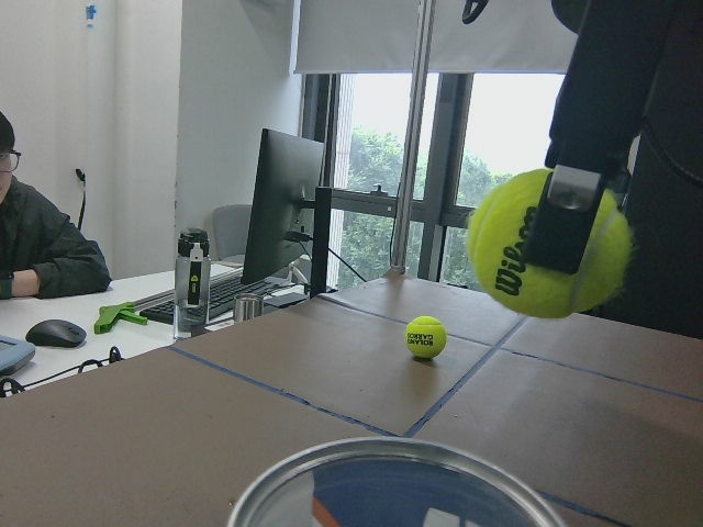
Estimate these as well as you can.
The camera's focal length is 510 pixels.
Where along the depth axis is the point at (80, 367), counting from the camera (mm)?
The camera is 741 mm from the point at (80, 367).
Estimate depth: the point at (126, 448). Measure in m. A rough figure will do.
Estimated at 0.51 m.
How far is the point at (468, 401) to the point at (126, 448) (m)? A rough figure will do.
Around 0.42 m, point to point.
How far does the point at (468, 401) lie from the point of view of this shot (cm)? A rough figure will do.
Looks like 69 cm.
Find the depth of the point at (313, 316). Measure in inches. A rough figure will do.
It's roughly 39 in from the lens.
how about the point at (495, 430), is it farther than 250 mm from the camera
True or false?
True.
